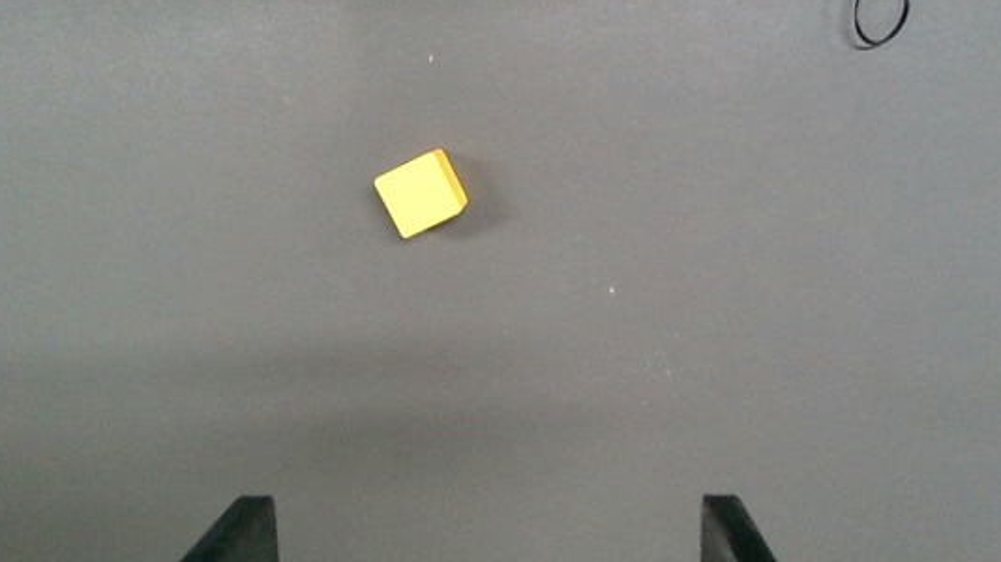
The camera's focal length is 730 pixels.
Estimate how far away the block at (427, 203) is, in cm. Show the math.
Real size ≈ 5.1 cm
Endpoints: (407, 163), (438, 225)
Size in pixels = √((438 − 407)² + (225 − 163)²) = 69 px
Depth = focal length × real size ÷ size in pixels = 730 × 5.1 ÷ 69 = 54.0 cm
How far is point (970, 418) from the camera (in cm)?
61.3
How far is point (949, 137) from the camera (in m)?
0.566
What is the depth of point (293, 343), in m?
0.619
